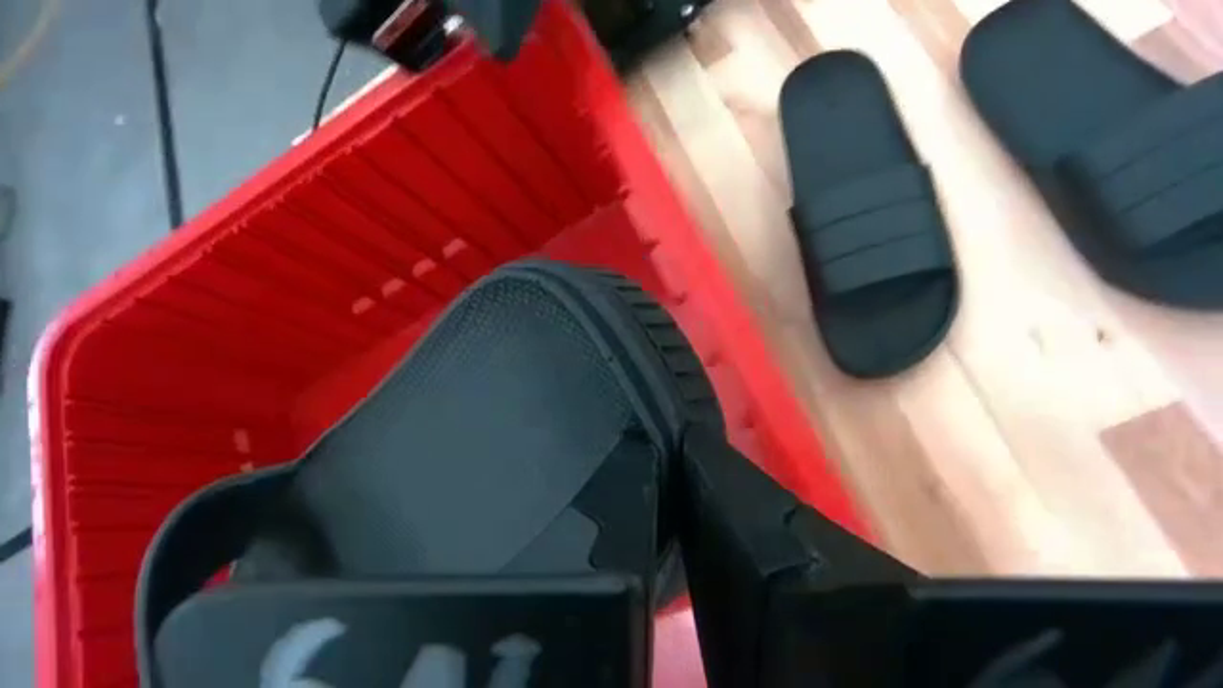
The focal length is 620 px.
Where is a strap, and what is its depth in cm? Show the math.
Position in the image: (1143, 178)
Edges: (1137, 118), (1190, 226)
Apparent span = sqrt((1190 - 1137)**2 + (226 - 118)**2) = 120 px
Actual span ~ 6.6 cm
Depth = focal length * actual span / apparent span = 620 * 6.6 / 120 = 34.1 cm
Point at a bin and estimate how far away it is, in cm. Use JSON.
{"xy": [482, 165], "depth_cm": 44.7}
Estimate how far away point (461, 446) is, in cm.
14.0
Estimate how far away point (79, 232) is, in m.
2.749
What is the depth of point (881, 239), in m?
0.391
